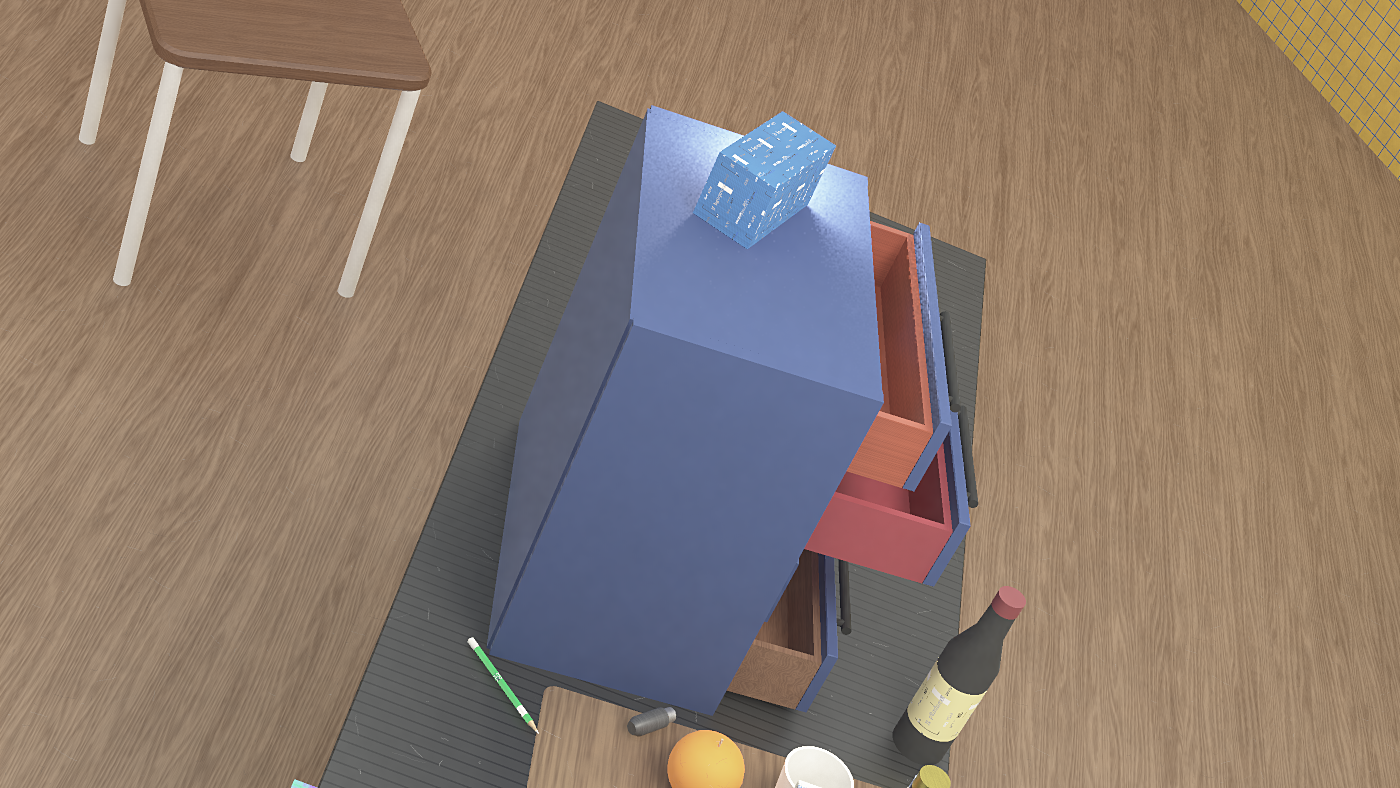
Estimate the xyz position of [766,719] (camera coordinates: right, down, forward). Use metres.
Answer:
(0.069, 0.339, 2.185)

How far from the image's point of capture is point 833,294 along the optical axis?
2009 millimetres

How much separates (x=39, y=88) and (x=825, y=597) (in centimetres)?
213.5

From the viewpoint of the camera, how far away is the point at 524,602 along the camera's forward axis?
2067 millimetres

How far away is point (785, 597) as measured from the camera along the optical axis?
7.584 feet

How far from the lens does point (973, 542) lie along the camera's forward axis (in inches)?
145.44

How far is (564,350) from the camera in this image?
87.15 inches

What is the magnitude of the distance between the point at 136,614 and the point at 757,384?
133.7cm

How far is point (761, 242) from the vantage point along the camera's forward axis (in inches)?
80.01

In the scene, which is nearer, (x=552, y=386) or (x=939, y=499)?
(x=939, y=499)

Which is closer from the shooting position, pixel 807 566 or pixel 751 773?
pixel 751 773

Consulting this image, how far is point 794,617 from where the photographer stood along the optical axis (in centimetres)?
226.2

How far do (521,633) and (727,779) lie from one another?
0.254 metres

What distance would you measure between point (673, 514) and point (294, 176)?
2000 millimetres

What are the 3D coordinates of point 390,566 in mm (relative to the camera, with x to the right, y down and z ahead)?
(-463, 258, 3138)

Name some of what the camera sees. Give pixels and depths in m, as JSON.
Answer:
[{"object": "plug", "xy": [651, 721], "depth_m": 2.095}, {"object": "pencil", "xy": [502, 683], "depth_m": 2.079}]

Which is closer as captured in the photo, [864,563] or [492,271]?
[864,563]

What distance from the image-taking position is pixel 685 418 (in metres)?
1.919
